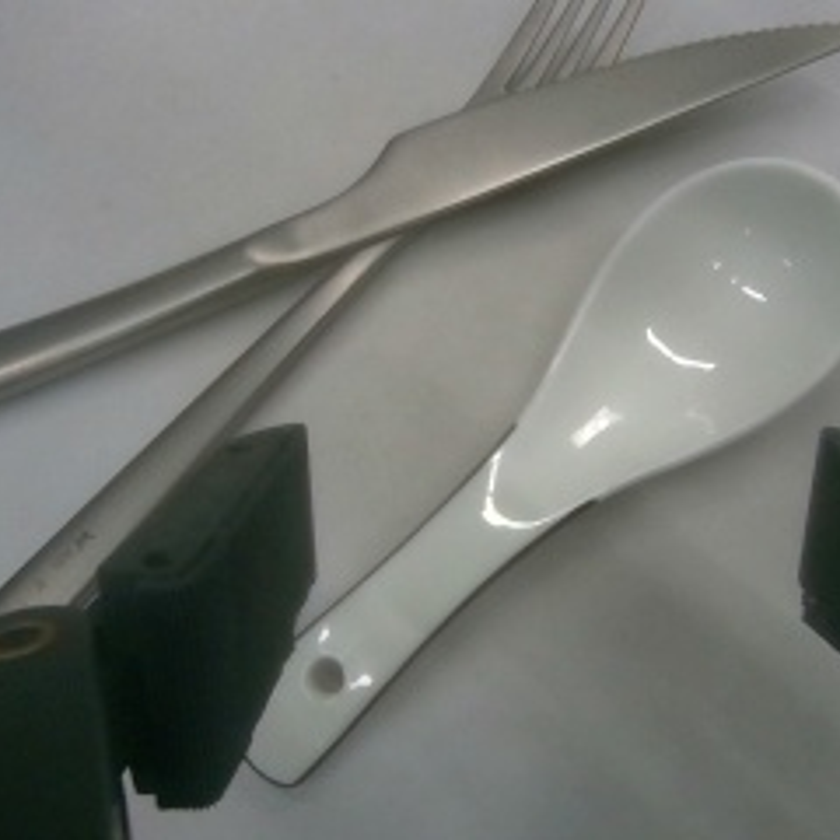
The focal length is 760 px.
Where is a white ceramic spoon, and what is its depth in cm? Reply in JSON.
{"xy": [729, 292], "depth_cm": 13.2}
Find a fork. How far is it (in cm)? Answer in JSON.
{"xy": [568, 40], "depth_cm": 16.9}
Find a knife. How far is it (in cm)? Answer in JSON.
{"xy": [502, 145], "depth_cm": 14.9}
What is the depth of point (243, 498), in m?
0.08
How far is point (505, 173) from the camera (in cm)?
14.7
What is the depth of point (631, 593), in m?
0.13
